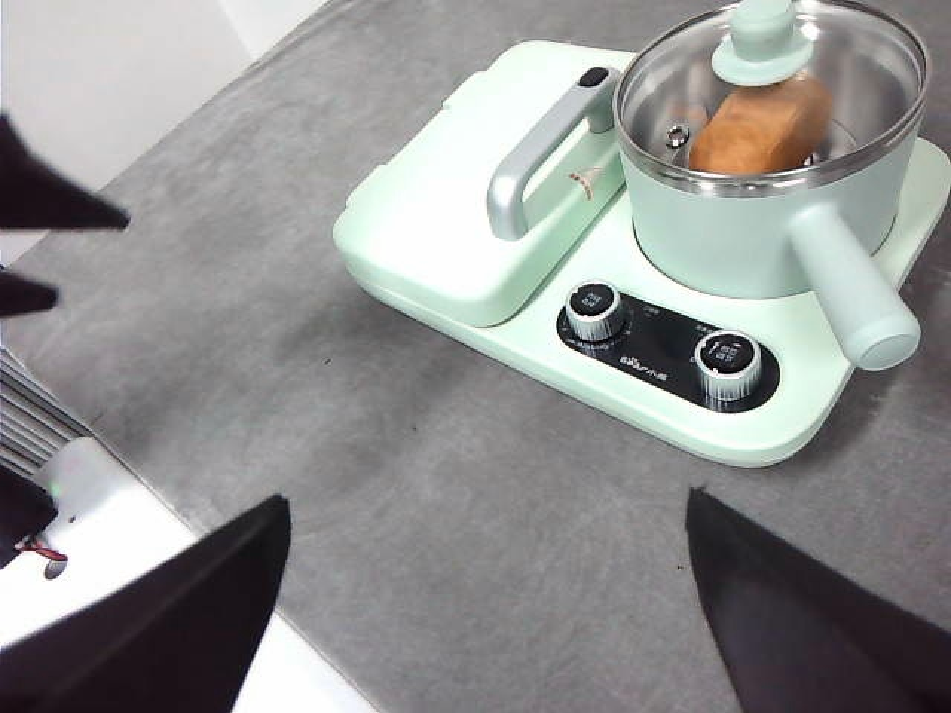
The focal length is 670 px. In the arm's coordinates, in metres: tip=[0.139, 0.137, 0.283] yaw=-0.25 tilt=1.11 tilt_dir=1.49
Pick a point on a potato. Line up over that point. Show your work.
Potato: pixel (757, 127)
Where the gripper would land: below the image
Error right in the image ≈ 0.108 m
Error up in the image ≈ 0.267 m
Image right, in the arm's axes = (cos(yaw), sin(yaw)) = (cos(-0.25), sin(-0.25)) = (0.969, -0.247)
Image up, in the arm's axes = (-sin(yaw), cos(yaw)) = (0.247, 0.969)
Move = error right × image right + error up × image up = 0.108 × (0.969, -0.247) + 0.267 × (0.247, 0.969) = (0.171, 0.232) m
Target = tip + move = (0.139, 0.137) + (0.171, 0.232) = (0.310, 0.369) m
Distance to move = √(0.171² + 0.232²) = 0.288 m
Already lined up (within 0.02 m)? 0.288 ≥ 0.02, so no
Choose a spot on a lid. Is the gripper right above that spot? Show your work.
Lid: pixel (770, 89)
Where the gripper would land: below the image
Error right in the image ≈ 0.120 m
Error up in the image ≈ 0.283 m
Image right, in the arm's axes = (cos(yaw), sin(yaw)) = (cos(-0.25), sin(-0.25)) = (0.969, -0.247)
Image up, in the arm's axes = (-sin(yaw), cos(yaw)) = (0.247, 0.969)
Move = error right × image right + error up × image up = 0.120 × (0.969, -0.247) + 0.283 × (0.247, 0.969) = (0.186, 0.245) m
Target = tip + move = (0.139, 0.137) + (0.186, 0.245) = (0.325, 0.382) m
Distance to move = √(0.186² + 0.245²) = 0.308 m
Lined up (within 0.02 m)? 0.308 ≥ 0.02, so no
